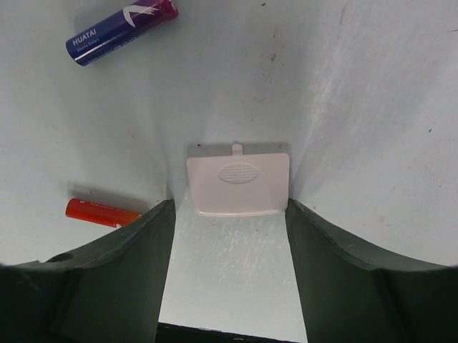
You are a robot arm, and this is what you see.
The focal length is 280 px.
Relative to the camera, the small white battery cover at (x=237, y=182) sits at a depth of 15 centimetres.
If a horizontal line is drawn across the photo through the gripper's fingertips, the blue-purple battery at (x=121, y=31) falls above it.
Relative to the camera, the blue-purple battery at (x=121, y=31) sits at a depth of 10 centimetres.
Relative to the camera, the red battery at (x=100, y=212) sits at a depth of 15 centimetres.
